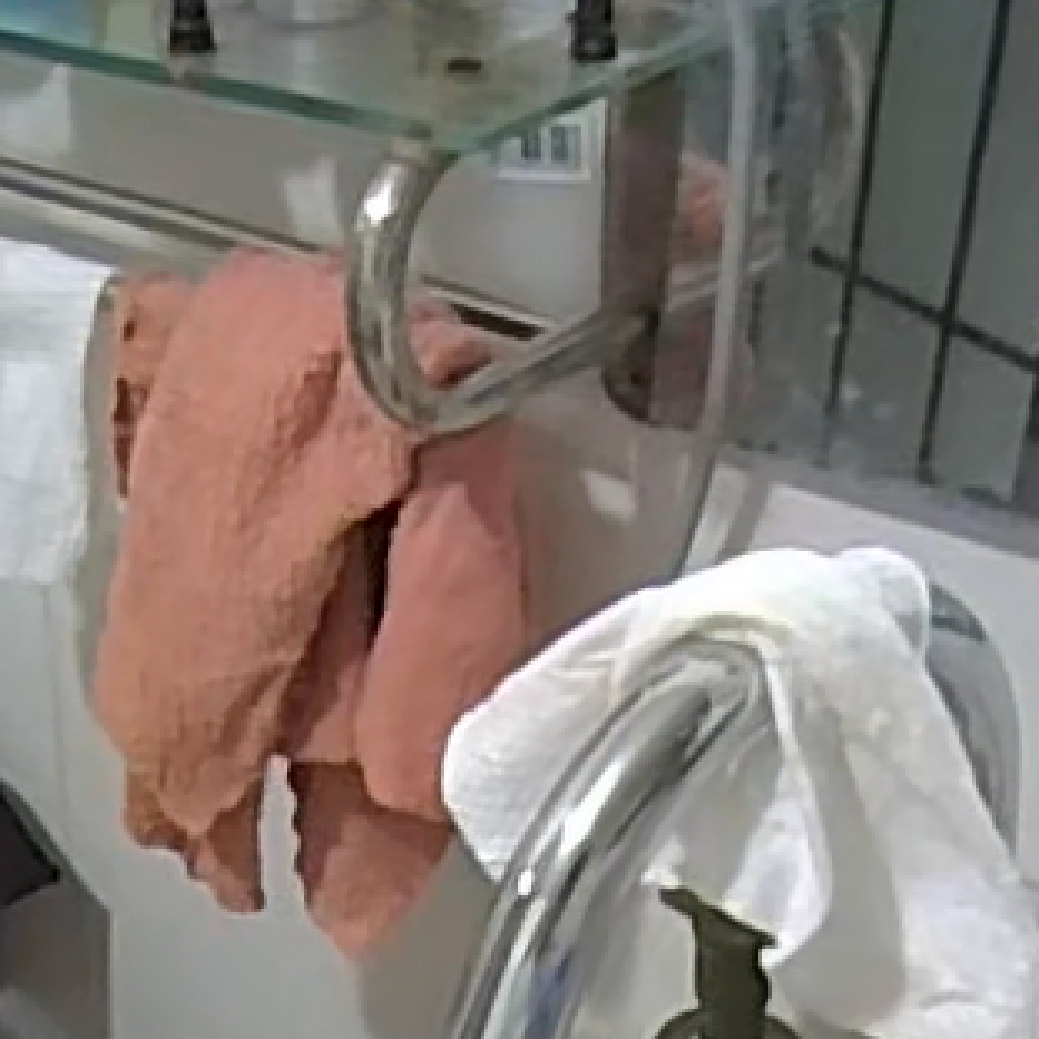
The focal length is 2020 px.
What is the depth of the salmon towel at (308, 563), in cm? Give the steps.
Edge pixels: (299, 256), (258, 911)
True size ≈ 19.6 cm
Size in pixels = √((299 - 258)² + (911 - 256)²) = 656 px
Depth = focal length · true size / size in pixels = 2020 · 19.6 / 656 = 60.4 cm
